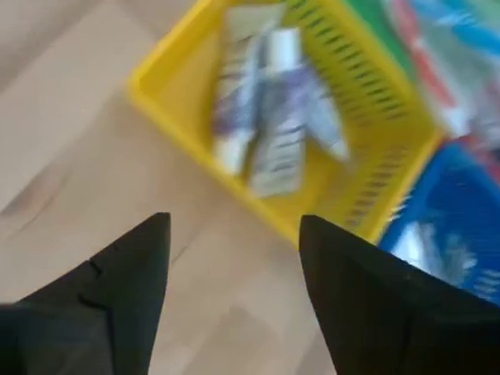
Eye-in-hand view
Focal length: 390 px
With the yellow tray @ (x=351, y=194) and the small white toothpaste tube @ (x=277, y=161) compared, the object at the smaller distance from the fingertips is the small white toothpaste tube.
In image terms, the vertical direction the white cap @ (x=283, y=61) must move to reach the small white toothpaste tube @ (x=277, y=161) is down.
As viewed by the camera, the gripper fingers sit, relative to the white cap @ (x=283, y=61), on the left.
